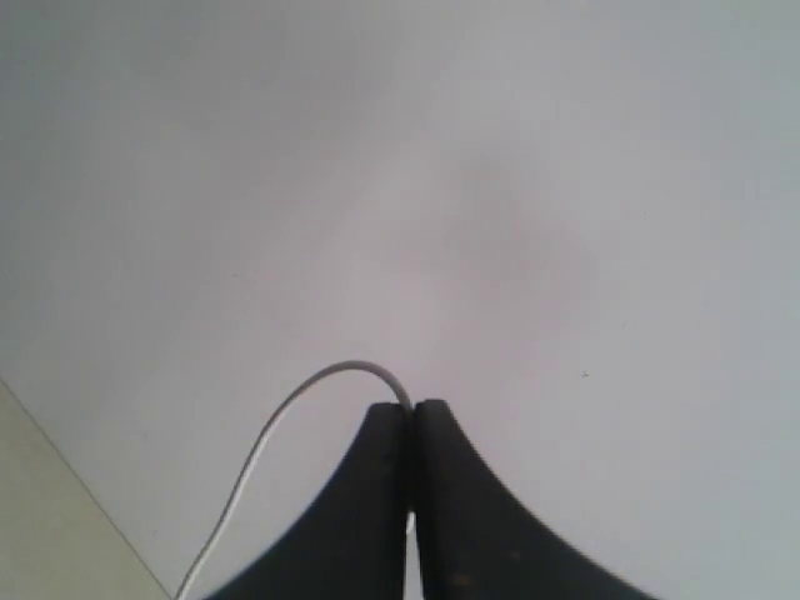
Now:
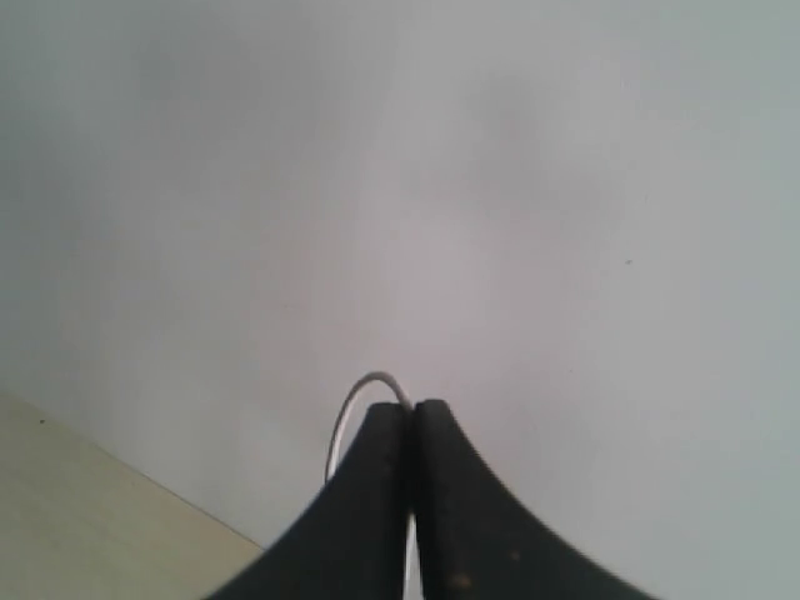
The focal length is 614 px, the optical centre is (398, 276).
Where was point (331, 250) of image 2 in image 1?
[306, 243]
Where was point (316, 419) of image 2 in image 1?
[214, 400]
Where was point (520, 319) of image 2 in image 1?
[462, 386]
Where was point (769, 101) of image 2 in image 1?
[775, 287]
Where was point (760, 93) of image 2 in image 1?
[771, 276]
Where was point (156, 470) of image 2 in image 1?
[19, 383]
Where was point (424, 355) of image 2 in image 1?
[353, 382]
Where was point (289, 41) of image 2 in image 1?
[355, 28]
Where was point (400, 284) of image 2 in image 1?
[360, 304]
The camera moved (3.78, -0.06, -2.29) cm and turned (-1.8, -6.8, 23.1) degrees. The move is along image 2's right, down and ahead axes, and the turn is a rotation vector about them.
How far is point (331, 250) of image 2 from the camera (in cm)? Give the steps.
In image 1: (306, 243)
Lens distortion: small
With the camera's turn undone = (306, 243) rotated by (1.8, 6.8, -23.1) degrees = (368, 249)
Disparity in x = 368 - 331 = 37 px
Pixels from centre = 368 - 398 = -30 px
Depth = (focal length * move right - pixels from centre * move ahead) / disparity = (614 * 3.78 - (-30) * (-2.29)) / 37 = (2320.92 - 68.7) / 37 = 2252.22 / 37 = 60.9 cm
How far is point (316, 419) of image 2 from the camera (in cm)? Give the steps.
In image 1: (214, 400)
Lens distortion: small
With the camera's turn undone = (214, 400) rotated by (1.8, 6.8, -23.1) degrees = (347, 424)
Disparity in x = 347 - 316 = 31 px
Pixels from centre = 347 - 398 = -51 px
Depth = (focal length * move right - pixels from centre * move ahead) / disparity = (614 * 3.78 - (-51) * (-2.29)) / 31 = (2320.92 - 116.79) / 31 = 2204.13 / 31 = 71.1 cm
